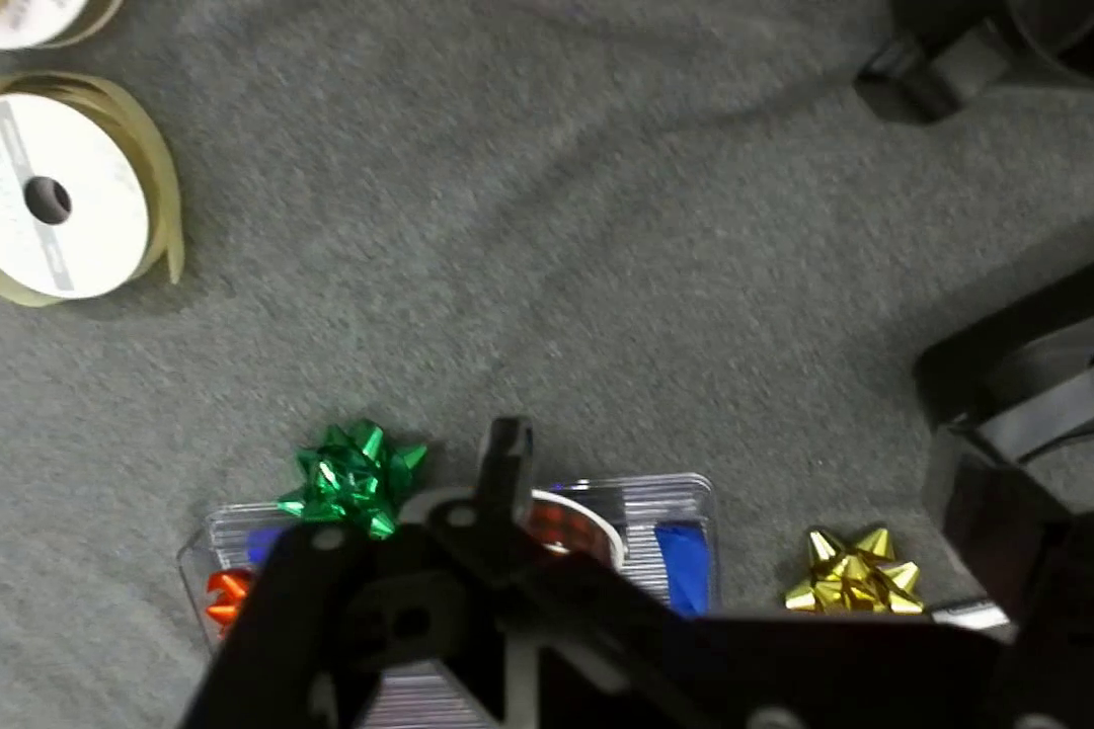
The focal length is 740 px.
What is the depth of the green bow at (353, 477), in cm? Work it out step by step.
Actual span ≈ 5.4 cm
Endpoints: (296, 455), (407, 498)
Apparent span = sqrt((407 - 296)^2 + (498 - 455)^2) = 119 px
Depth = focal length * actual span / apparent span = 740 * 5.4 / 119 = 33.6 cm
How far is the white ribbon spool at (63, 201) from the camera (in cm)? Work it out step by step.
Actual span ≈ 9.2 cm
Endpoints: (56, 72), (70, 300)
Apparent span = sqrt((70 - 56)^2 + (300 - 72)^2) = 228 px
Depth = focal length * actual span / apparent span = 740 * 9.2 / 228 = 29.9 cm
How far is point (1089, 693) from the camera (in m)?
0.07
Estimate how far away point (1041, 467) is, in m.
0.35
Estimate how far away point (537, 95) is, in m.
0.30
